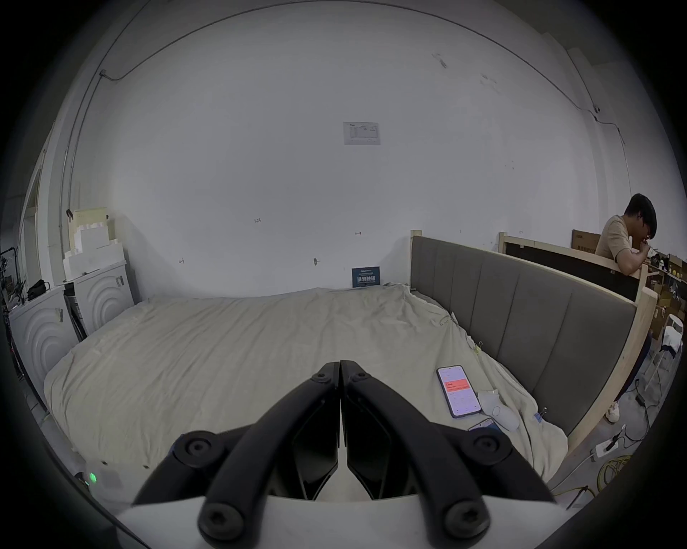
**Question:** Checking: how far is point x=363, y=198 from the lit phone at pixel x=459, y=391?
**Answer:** Best guess: 1.083 metres.

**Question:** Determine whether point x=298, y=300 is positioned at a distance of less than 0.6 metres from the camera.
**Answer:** Nope

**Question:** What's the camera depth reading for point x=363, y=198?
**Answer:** Its depth is about 1.160 metres.

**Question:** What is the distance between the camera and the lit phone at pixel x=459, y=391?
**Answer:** The lit phone at pixel x=459, y=391 sits about 0.396 metres away.

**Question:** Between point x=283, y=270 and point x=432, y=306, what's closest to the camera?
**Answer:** Point x=432, y=306 is nearer the lens.

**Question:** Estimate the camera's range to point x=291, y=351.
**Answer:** The camera is 0.636 metres from point x=291, y=351.

